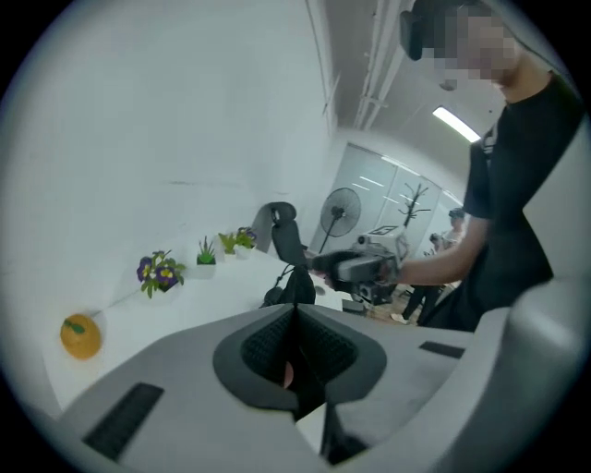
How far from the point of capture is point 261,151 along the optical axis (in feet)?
2.01

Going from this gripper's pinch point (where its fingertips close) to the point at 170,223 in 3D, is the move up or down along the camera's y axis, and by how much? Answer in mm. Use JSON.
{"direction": "up", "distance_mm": 92}

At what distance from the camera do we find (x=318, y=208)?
8.884ft

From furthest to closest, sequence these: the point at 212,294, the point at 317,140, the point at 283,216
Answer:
the point at 317,140 > the point at 283,216 > the point at 212,294

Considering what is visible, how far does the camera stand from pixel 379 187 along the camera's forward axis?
2.39 meters

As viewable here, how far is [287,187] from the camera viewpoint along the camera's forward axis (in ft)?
3.75

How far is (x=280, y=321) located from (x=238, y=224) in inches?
26.17

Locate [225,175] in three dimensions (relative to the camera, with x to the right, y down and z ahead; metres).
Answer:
(-0.258, -0.231, 0.468)

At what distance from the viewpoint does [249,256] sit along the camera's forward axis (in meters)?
0.68

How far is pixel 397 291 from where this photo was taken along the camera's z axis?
240.1 centimetres

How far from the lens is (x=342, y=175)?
99.19 inches

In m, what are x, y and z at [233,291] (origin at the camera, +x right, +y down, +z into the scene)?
(-0.210, 0.189, 0.438)

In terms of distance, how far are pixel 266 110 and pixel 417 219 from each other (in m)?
3.12

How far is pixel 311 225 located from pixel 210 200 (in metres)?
2.45

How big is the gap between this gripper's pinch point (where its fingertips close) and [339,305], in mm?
527

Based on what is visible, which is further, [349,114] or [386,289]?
[349,114]

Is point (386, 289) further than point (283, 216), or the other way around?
point (283, 216)

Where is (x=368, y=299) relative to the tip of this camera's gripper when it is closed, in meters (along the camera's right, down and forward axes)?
(0.136, 0.069, 0.128)

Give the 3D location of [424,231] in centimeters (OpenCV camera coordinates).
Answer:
(264.8, -10.2, 224.2)

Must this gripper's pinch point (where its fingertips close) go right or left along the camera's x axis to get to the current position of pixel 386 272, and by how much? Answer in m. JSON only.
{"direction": "right", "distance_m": 0.158}

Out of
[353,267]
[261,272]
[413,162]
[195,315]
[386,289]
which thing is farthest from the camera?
[413,162]

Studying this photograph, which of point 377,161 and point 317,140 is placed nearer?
point 317,140

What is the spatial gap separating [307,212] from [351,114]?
2233mm

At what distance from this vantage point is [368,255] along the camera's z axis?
0.23m

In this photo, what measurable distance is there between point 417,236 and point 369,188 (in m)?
1.40

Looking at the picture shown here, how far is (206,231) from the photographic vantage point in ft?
1.58

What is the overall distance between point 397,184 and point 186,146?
3173 mm
